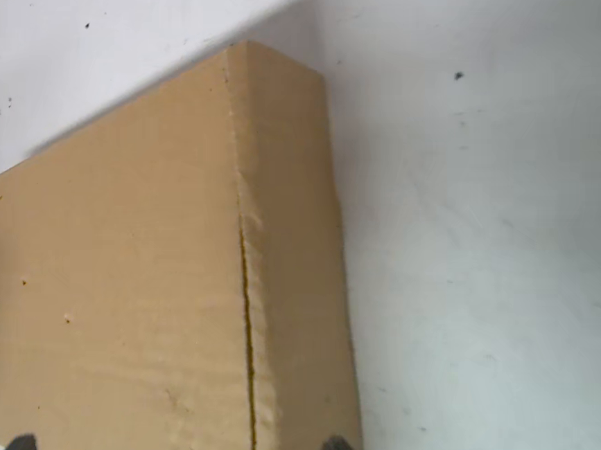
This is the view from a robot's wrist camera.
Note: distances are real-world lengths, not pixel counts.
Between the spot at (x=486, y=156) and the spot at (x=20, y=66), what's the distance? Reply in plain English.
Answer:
The Euclidean distance from the spot at (x=486, y=156) to the spot at (x=20, y=66) measures 40 centimeters.
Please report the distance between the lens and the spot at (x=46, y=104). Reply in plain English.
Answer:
The estimated depth of the spot at (x=46, y=104) from the camera is 34 centimeters.
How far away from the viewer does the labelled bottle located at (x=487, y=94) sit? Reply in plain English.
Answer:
This image doesn't seem to have a labelled bottle in it.
